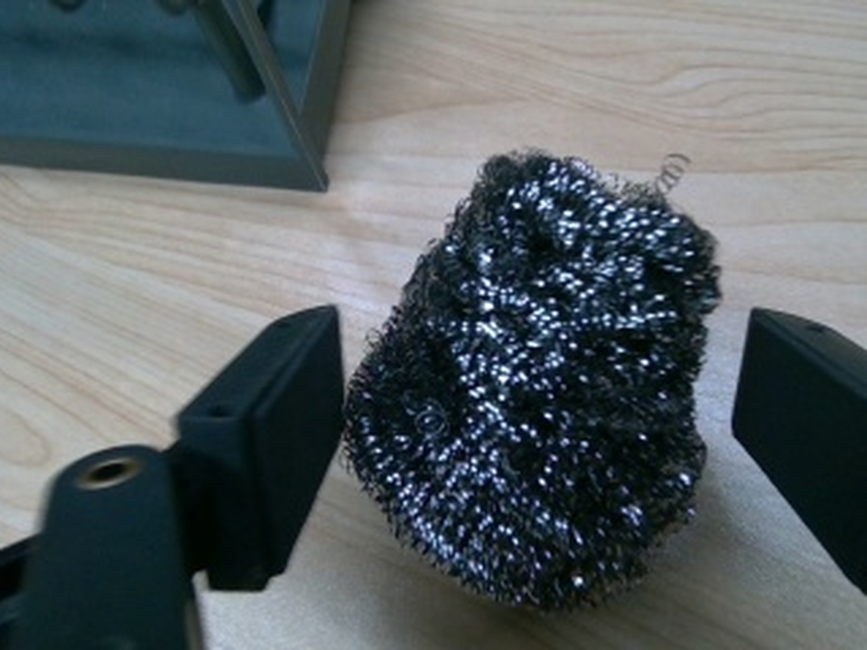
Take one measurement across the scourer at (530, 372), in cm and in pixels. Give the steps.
Physical size ≈ 6.4 cm
Edge pixels: (510, 601), (549, 156)
Size in the image = √((549 − 510)² + (601 − 156)²) = 447 px
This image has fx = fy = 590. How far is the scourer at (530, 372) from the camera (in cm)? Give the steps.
Distance = focal length × physical size / size in the image = 590 × 6.4 / 447 = 8.4 cm
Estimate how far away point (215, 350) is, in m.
0.138
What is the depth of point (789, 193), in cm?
14.3
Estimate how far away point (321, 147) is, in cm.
15.8
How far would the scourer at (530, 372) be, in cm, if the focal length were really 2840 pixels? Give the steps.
Distance = focal length × physical size / size in the image = 2840 × 6.4 / 447 = 40.7 cm
